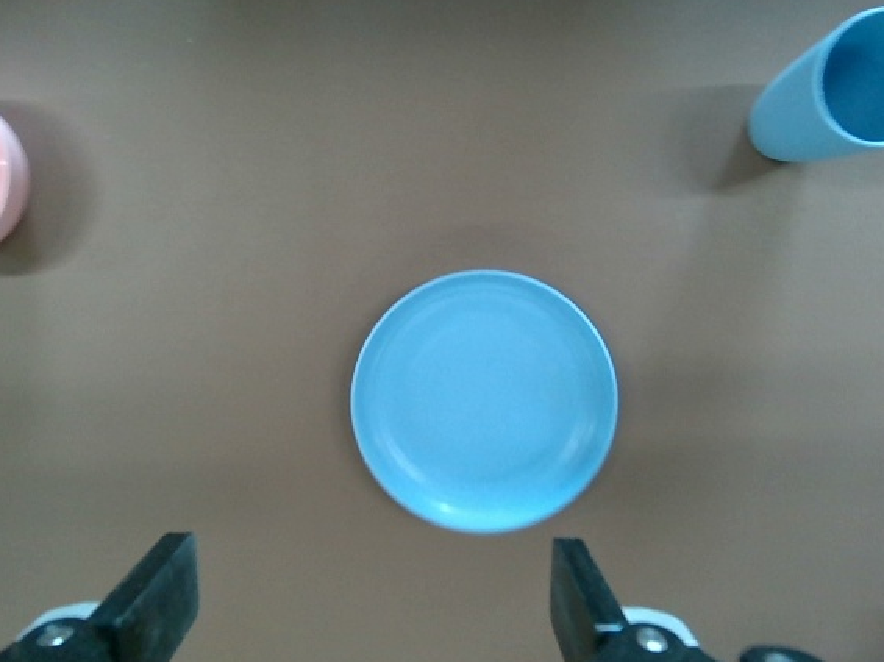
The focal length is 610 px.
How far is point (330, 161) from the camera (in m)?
0.464
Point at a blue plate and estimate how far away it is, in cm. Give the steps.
Position in the image: (483, 400)
Endpoints: (352, 401), (617, 401)
Span in the image = 617 - 352 = 265 px
Physical span ≈ 20.2 cm
Distance from the camera = focal length × physical span / span in the image = 610 × 20.2 / 265 = 46.5 cm
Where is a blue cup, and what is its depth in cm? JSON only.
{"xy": [844, 99], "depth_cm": 41.8}
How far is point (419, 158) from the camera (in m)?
0.461
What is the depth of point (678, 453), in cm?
47.3
